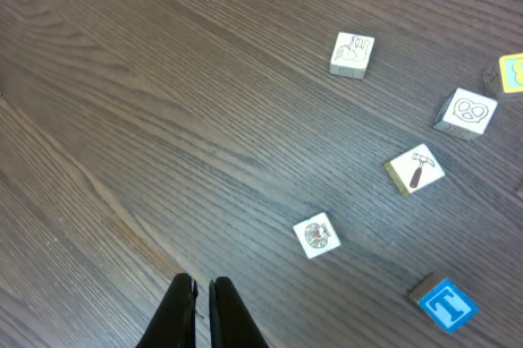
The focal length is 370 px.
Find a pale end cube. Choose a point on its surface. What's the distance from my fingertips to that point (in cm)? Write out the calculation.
Where the fingertips would meet: at (211, 295), depth: about 9.5 cm
Pale end cube: at (469, 107), depth: about 28.3 cm
Forward = object depth - fingertip depth = 28.3 - 9.5 = 18.8 cm
Right of the fingertips: about 20.0 cm
Down from the fingertips: about -7.6 cm
Distance = sqrt(forward^2 + right^2 + down^2) = sqrt(18.8^2 + 20.0^2 + (-7.6)^2) = 28.5 cm
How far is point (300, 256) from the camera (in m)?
0.334
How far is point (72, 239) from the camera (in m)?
0.404
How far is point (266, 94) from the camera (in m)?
0.363
